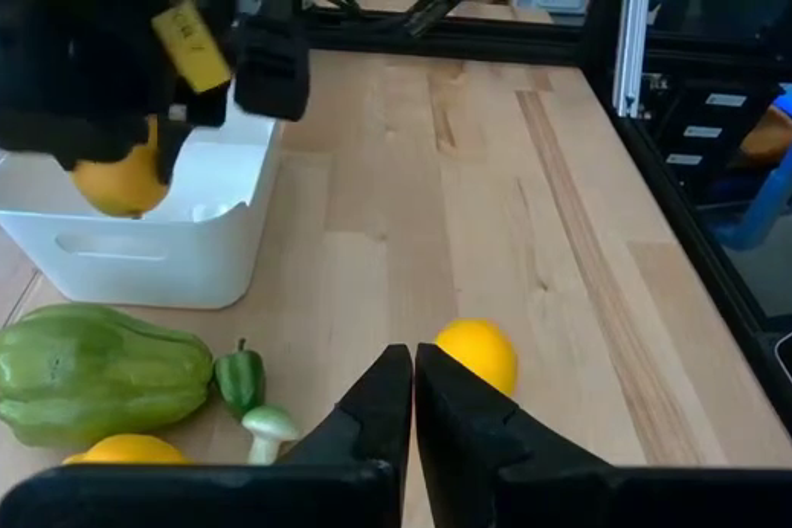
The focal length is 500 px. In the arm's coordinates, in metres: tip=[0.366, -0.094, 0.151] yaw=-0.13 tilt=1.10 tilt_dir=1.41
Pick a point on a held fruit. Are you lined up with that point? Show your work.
Held fruit: at (121, 180)
Going straight down, the gripper lands: below the image
Error right in the image ≈ -0.138 m
Error up in the image ≈ 0.154 m
Image right, in the arm's axes = (cos(yaw), sin(yaw)) = (cos(-0.13), sin(-0.13)) = (0.992, -0.130)
Image up, in the arm's axes = (-sin(yaw), cos(yaw)) = (0.130, 0.992)
Move = error right × image right + error up × image up = -0.138 × (0.992, -0.130) + 0.154 × (0.130, 0.992) = (-0.117, 0.171) m
Goal = tip + move = (0.366, -0.094) + (-0.117, 0.171) = (0.249, 0.077) m
Distance to move = √((-0.117)² + 0.171²) = 0.207 m
Lined up (within 0.02 m)? 0.207 ≥ 0.02, so no
